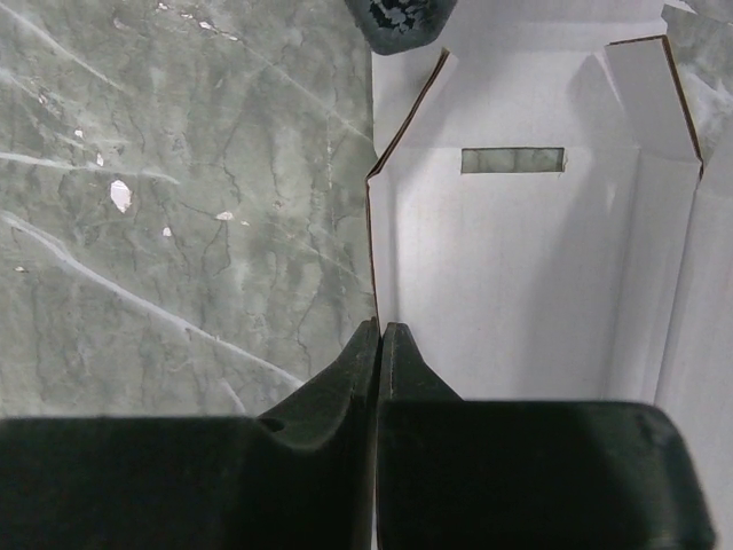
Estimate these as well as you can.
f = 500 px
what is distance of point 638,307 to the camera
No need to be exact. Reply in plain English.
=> Its depth is about 14 cm.
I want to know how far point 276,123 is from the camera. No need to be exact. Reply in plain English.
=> 14 cm, roughly.
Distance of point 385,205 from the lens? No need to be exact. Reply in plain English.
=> Roughly 14 cm from the viewpoint.
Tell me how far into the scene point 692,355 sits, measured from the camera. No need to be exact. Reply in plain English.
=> Close to 12 cm.
